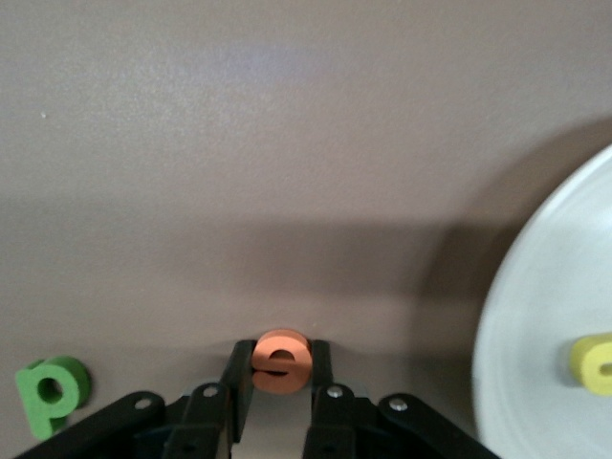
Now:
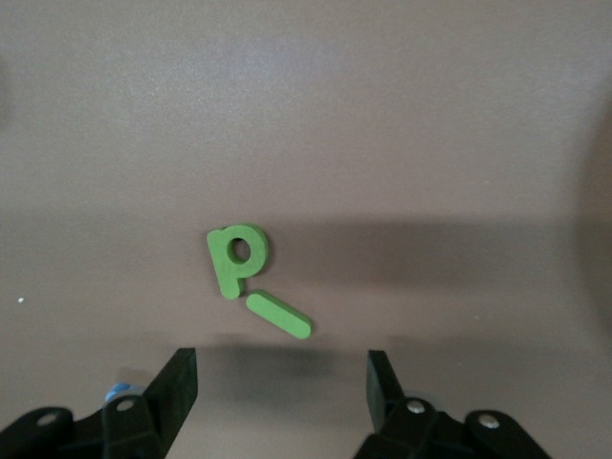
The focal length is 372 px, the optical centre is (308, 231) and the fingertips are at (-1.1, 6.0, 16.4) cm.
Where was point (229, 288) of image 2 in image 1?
[41, 427]
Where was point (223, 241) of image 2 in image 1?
[32, 381]
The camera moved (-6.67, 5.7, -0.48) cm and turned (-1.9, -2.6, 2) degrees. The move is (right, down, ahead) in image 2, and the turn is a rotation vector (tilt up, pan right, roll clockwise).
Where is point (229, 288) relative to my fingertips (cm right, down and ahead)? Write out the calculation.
Match in image 1: (41, 427)
Lens distortion: small
With the camera's turn undone = (41, 427) rotated by (1.9, 2.6, -2) degrees = (76, 414)
Shift in x = 76 - 229 = -153 px
Pixels from centre = 76 - 308 = -232 px
Depth = (focal length * move right - pixels from centre * move ahead) / shift = (372 * (-6.67) - (-232) * (-0.48)) / (-153) = (-2481.24 - 111.36) / (-153) = -2592.6 / (-153) = 16.9 cm
Right of the camera = (x - centre x) * depth / focal length = (229 - 308) * 16.9 / 372 = -3.6 cm
Down from the camera = (y - centre y) * depth / focal length = (288 - 231) * 16.9 / 372 = 2.6 cm
Offset = (right, down, depth) - fingertips = (-3.6, 2.6, 16.9) - (-1.1, 6.0, 16.4) = (-2.5, -3.4, 0.5) cm
Between the fingers? no
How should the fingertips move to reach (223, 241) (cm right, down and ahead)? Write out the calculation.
Match in image 1: (32, 381)
Lens distortion: small
With the camera's turn undone = (32, 381) rotated by (1.9, 2.6, -2) degrees = (65, 371)
Shift in x = 65 - 223 = -158 px
Pixels from centre = 65 - 308 = -243 px
Depth = (focal length * move right - pixels from centre * move ahead) / shift = (372 * (-6.67) - (-243) * (-0.48)) / (-158) = (-2481.24 - 116.64) / (-158) = -2597.88 / (-158) = 16.4 cm
Right of the camera = (x - centre x) * depth / focal length = (223 - 308) * 16.4 / 372 = -3.7 cm
Down from the camera = (y - centre y) * depth / focal length = (241 - 231) * 16.4 / 372 = 0.4 cm
Offset = (right, down, depth) - fingertips = (-3.7, 0.4, 16.4) - (-1.1, 6.0, 16.4) = (-2.6, -5.6, 0.0) cm
Between the fingers? no
